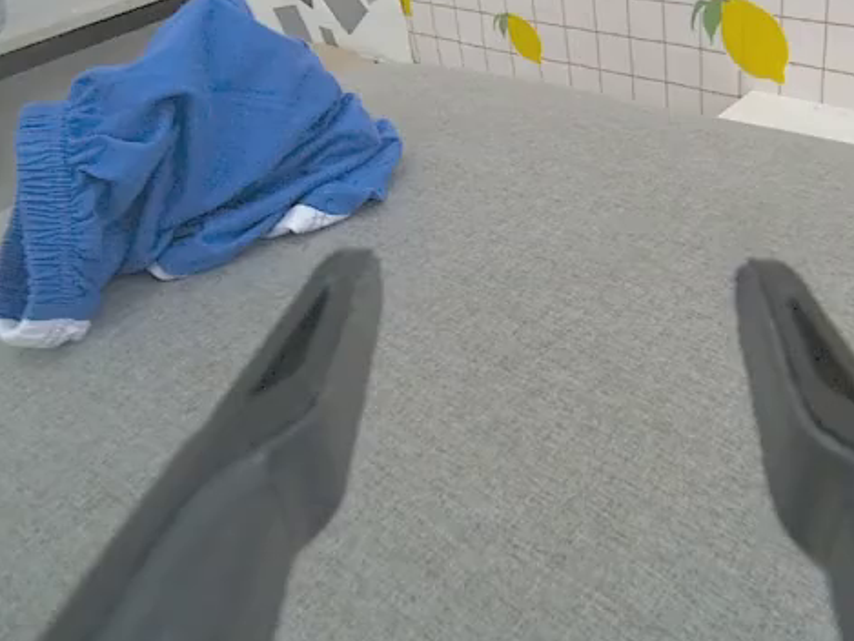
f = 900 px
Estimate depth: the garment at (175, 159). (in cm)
34.5 cm
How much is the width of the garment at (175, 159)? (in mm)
88 mm
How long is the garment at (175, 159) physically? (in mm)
137 mm
